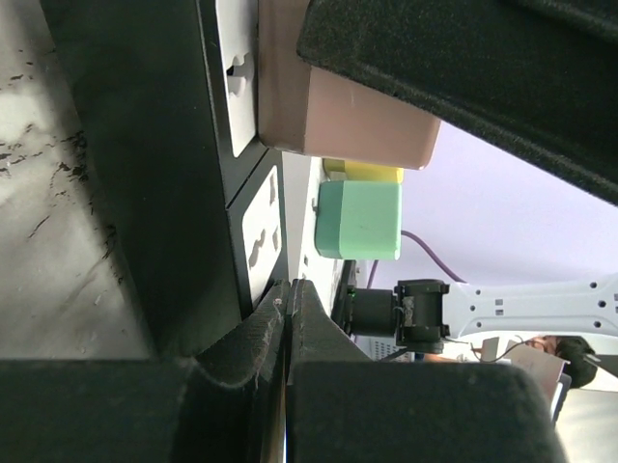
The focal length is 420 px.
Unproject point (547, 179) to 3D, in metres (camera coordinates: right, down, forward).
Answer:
(0.402, -0.087, 0.695)

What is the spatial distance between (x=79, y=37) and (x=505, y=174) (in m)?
0.735

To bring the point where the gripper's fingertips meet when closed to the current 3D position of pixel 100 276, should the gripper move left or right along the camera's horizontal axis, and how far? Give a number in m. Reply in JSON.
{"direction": "left", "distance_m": 0.050}

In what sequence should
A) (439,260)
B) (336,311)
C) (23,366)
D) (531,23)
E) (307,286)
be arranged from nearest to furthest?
1. (23,366)
2. (531,23)
3. (307,286)
4. (336,311)
5. (439,260)

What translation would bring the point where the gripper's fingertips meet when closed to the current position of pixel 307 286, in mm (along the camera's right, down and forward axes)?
(5, -3, -17)

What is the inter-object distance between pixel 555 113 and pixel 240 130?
6.5 centimetres

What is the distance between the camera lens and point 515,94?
81 mm

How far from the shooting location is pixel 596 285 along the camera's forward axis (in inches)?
14.44

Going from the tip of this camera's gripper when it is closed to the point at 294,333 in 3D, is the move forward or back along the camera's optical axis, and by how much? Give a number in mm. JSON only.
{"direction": "back", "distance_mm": 56}

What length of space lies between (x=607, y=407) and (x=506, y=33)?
128.39 inches

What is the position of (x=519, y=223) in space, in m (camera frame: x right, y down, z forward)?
(0.381, -0.015, 0.751)

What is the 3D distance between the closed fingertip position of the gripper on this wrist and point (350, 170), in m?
0.111

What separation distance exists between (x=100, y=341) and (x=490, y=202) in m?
0.741

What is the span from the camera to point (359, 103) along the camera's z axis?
0.310 feet

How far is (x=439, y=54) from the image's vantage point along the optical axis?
0.265 feet

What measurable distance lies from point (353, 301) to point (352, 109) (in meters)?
0.457

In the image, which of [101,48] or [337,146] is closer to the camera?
[101,48]

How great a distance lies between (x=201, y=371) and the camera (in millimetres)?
37

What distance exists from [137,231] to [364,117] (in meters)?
0.061

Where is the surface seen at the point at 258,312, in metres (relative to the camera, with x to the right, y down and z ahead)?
(-0.013, 0.021, 0.108)

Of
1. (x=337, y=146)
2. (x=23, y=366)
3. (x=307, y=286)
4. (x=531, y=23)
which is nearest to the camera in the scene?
(x=23, y=366)

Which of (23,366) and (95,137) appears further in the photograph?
(95,137)

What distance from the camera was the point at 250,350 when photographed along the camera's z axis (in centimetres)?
8.3

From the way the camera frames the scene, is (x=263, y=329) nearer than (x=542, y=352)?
Yes

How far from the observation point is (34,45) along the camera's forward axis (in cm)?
9.0

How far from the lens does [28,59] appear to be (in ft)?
0.290

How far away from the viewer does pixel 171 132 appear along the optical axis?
8.6cm
